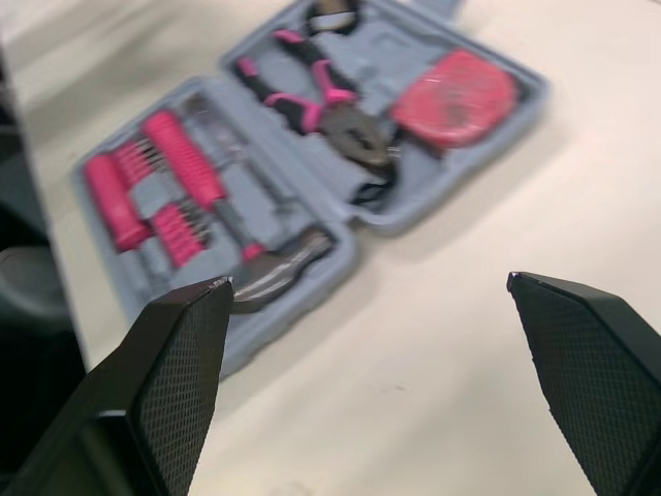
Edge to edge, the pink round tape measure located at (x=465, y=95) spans 6 centimeters.
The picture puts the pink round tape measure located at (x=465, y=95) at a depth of 22 centimeters.
